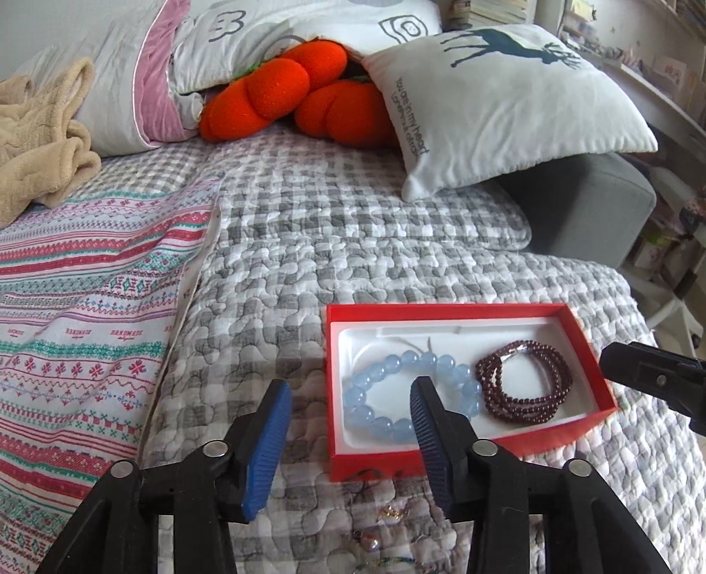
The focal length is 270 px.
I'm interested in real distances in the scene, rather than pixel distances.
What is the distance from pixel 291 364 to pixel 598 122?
18.50 inches

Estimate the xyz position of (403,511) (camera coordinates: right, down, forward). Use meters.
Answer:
(0.029, 0.127, 0.161)

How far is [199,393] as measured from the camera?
0.208 metres

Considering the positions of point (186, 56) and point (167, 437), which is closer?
point (167, 437)

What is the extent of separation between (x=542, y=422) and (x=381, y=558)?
0.124 metres

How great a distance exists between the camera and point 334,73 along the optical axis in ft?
1.823

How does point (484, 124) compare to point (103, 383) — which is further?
point (484, 124)

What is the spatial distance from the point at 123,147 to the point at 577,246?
2.966 ft

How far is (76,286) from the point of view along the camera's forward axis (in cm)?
31.6

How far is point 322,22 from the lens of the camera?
0.526m

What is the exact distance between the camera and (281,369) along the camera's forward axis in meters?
0.224

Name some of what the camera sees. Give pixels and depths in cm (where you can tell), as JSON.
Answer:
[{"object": "orange cushion", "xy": [287, 88], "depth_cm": 51.3}, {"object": "coiled dark red bead bracelet", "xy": [525, 384]}, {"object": "striped blanket", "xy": [88, 309], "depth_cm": 28.5}, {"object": "pale blue bead bracelet", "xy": [388, 398]}, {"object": "red box", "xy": [441, 311], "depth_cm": 20.5}]

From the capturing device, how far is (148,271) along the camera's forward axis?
0.330 metres

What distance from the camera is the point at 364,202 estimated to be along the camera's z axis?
41.8 cm

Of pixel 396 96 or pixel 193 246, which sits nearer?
pixel 193 246

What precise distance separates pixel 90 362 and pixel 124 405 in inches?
3.01

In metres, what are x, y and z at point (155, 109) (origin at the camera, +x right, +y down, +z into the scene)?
(-0.436, -0.410, 0.527)

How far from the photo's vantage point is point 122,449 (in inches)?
8.06
